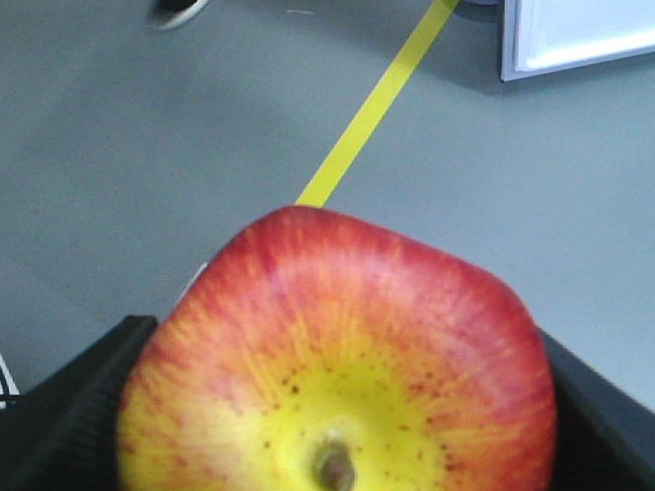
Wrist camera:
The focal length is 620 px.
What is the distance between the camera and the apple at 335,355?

About 0.094 metres.

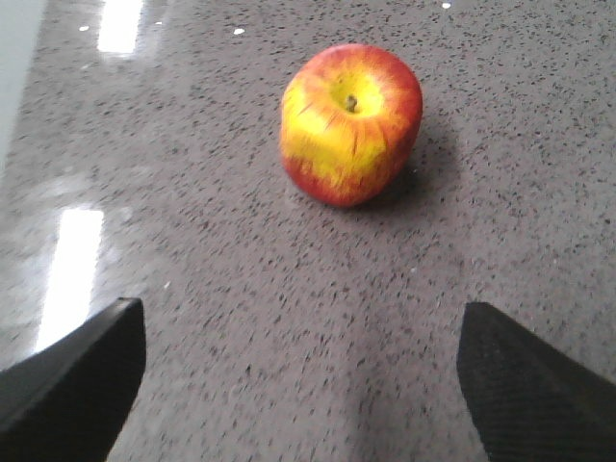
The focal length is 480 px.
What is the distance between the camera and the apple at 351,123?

About 0.196 metres.

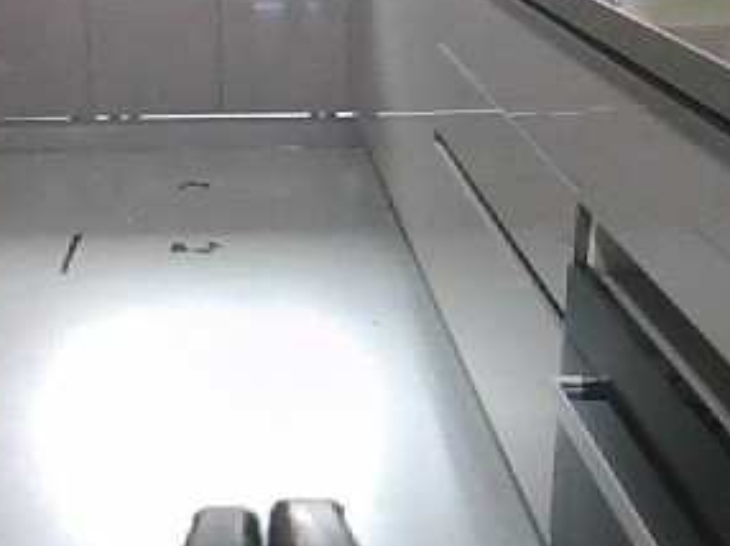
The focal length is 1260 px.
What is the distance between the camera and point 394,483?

About 2.001 metres.

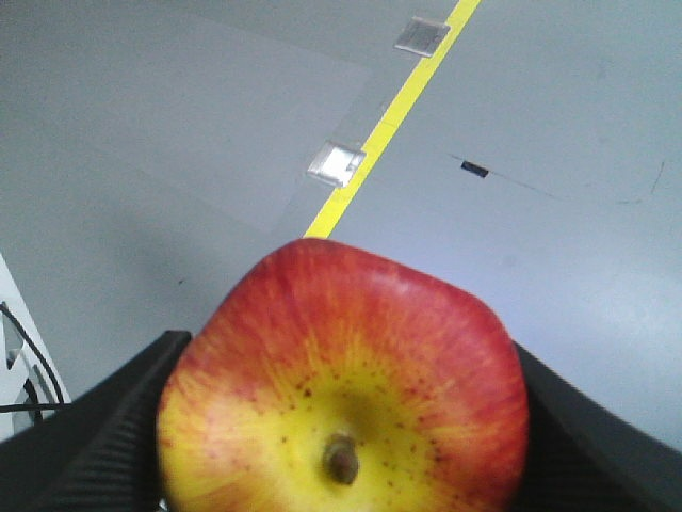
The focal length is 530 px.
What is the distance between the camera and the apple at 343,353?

About 0.094 metres.

